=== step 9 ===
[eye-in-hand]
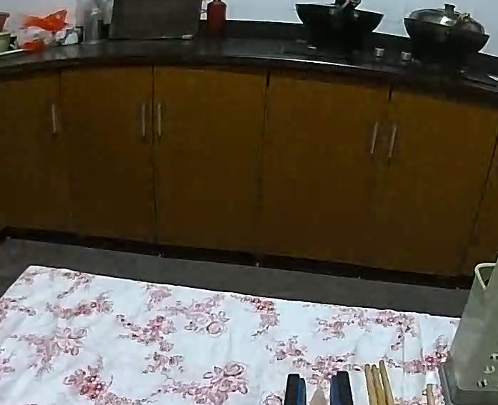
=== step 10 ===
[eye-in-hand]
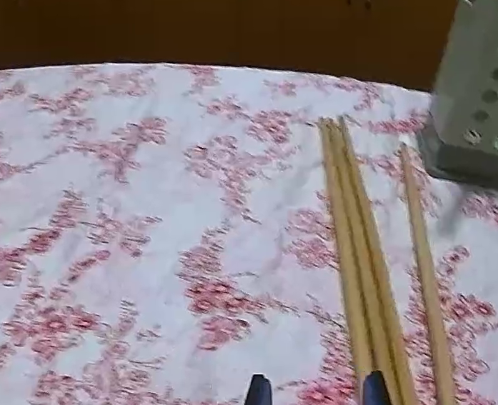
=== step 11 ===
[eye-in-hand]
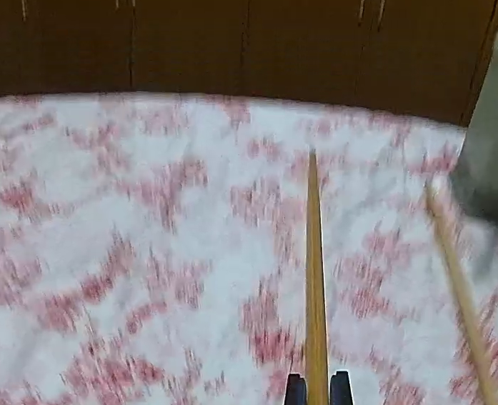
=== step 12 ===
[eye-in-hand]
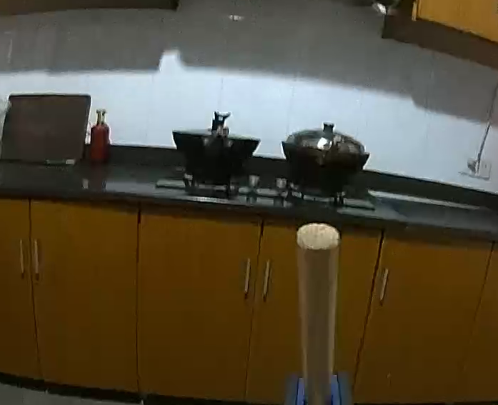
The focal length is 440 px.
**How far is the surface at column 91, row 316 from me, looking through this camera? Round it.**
Approximately 1.4 m

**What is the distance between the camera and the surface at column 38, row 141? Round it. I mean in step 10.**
Approximately 0.3 m

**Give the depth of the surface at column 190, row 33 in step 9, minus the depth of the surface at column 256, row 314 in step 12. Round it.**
0.4 m

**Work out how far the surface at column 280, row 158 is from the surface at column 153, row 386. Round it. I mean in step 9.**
Approximately 1.2 m

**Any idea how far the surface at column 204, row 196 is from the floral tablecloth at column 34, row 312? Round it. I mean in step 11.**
Approximately 0.1 m

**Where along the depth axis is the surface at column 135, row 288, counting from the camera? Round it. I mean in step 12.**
Approximately 1.3 m

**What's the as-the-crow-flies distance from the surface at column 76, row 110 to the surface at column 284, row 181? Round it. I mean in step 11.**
Approximately 0.2 m

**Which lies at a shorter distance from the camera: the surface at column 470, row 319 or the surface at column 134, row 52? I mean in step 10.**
The surface at column 470, row 319

